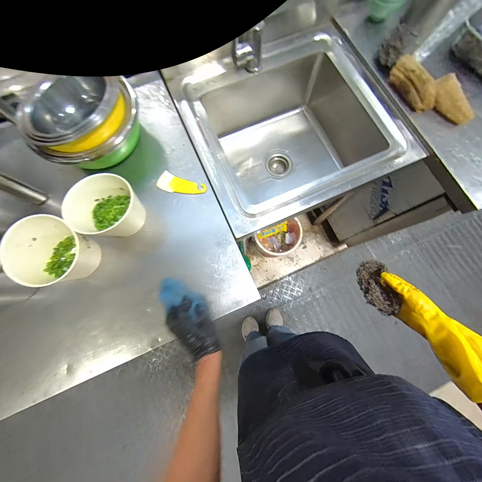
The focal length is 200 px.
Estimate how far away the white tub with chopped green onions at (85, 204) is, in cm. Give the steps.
Opposite edges: (60, 209), (145, 209)
Real span ~ 20.1 cm
Span in pixels = 145 - 60 = 85 px
Depth = focal length * real span / span in pixels = 200 * 20.1 / 85 = 47.3 cm
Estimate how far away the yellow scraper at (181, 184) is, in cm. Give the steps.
Opposite edges: (160, 176), (205, 192)
Real span ~ 13.1 cm
Span in pixels = sqrt((205 - 160)**2 + (192 - 176)**2) = 48 px
Depth = focal length * real span / span in pixels = 200 * 13.1 / 48 = 54.6 cm
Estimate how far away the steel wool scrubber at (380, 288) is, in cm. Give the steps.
Opposite edges: (365, 261), (390, 316)
Real span ~ 14.5 cm
Span in pixels = sqrt((390 - 365)**2 + (316 - 261)**2) = 60 px
Depth = focal length * real span / span in pixels = 200 * 14.5 / 60 = 48.3 cm
